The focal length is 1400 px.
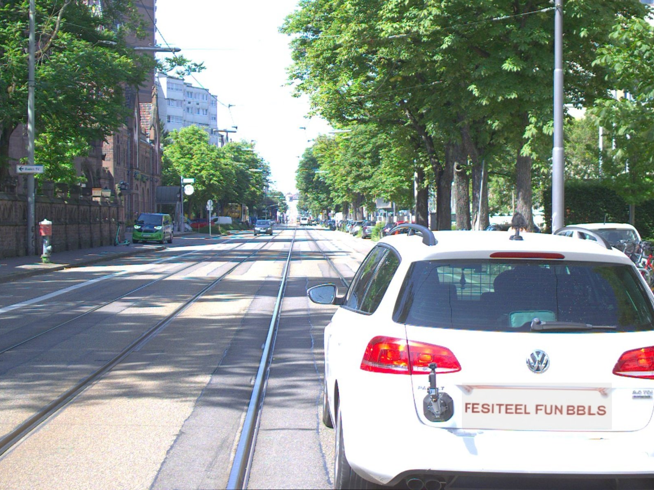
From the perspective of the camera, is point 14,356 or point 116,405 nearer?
point 116,405

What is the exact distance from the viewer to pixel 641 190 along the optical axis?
4868cm

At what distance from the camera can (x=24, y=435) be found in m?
9.98

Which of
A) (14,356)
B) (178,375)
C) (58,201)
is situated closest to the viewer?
(178,375)

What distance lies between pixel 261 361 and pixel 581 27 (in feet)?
71.5

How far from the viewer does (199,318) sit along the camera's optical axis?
67.8 feet

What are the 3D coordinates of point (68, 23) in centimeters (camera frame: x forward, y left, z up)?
(5741, 1062, 905)

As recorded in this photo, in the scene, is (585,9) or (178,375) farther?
(585,9)

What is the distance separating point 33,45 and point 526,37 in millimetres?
29301

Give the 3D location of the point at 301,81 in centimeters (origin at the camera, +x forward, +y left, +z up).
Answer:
(6727, 122, 782)

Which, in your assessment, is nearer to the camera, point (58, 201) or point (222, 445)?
point (222, 445)

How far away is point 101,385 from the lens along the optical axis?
13.4 metres

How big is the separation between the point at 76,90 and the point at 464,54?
939 inches

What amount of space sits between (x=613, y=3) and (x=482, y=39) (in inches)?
227

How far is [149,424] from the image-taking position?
407 inches

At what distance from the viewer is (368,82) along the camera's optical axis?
61.5 meters

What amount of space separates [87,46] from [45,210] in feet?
32.0

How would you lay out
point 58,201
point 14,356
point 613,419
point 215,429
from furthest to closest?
point 58,201
point 14,356
point 215,429
point 613,419

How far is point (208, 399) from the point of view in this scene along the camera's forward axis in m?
11.8

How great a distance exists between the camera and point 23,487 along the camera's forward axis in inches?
309

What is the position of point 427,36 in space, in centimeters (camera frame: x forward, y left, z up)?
(3948, -284, 584)

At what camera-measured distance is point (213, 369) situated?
13.9 meters

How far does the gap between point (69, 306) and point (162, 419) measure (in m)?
14.1
